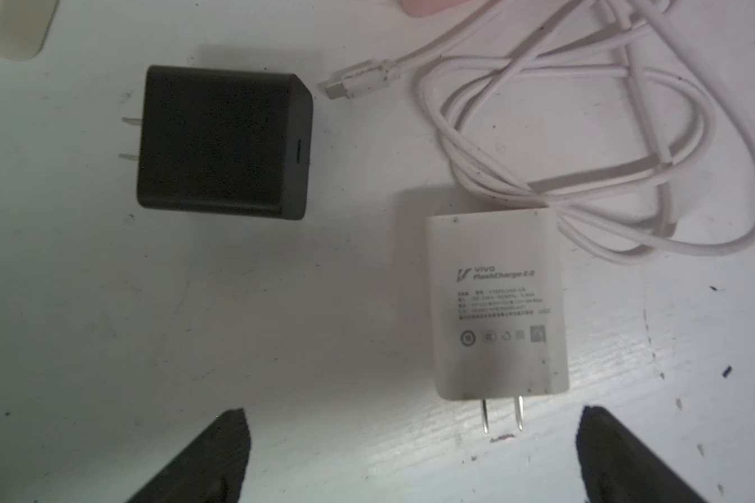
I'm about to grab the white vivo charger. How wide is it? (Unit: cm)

4.5

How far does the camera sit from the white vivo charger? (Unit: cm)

12.9

